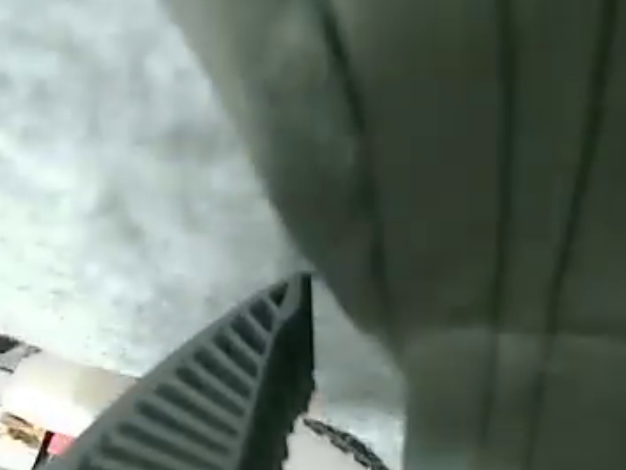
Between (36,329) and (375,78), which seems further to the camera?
(36,329)

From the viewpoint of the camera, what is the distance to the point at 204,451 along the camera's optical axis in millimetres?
94

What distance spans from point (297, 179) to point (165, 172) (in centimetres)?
2.3

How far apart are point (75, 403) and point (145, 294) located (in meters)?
0.08

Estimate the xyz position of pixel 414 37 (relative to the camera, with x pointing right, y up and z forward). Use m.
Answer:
(0.009, 0.017, 0.068)

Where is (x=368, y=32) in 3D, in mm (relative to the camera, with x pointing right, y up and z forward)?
(5, 18, 69)

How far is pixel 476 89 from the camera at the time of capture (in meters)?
0.07

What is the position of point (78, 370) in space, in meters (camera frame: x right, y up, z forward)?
(-0.060, -0.035, 0.217)

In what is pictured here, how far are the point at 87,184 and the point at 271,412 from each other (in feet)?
0.14

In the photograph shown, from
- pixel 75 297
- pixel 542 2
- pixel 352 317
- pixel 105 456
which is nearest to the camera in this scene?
pixel 542 2

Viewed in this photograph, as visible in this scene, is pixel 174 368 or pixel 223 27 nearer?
pixel 223 27

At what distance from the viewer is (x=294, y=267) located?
0.12 meters

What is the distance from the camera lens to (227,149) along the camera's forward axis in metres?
0.10

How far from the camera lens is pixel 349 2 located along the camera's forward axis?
0.07 m

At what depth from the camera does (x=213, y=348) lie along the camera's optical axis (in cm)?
10.7

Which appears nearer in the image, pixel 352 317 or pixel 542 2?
pixel 542 2

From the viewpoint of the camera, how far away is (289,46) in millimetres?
75

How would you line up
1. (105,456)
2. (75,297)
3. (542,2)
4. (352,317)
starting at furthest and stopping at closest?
1. (75,297)
2. (352,317)
3. (105,456)
4. (542,2)

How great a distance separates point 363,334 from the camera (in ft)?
0.44

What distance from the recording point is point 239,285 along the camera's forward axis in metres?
0.14

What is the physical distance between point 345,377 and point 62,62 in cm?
8.7

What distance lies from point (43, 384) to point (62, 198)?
4.23 inches

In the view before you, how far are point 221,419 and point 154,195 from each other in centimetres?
3.5
